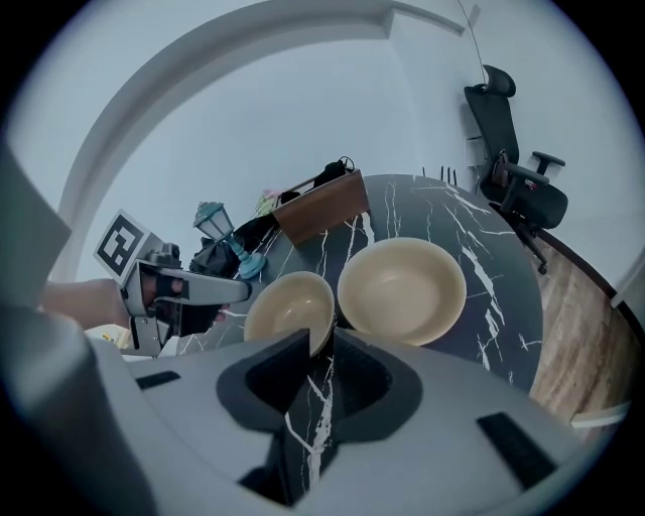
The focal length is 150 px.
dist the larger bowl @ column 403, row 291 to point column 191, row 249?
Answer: 33.6 inches
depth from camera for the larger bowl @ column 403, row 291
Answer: 6.4 inches
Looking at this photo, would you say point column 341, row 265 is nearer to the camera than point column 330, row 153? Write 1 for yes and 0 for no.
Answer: 1
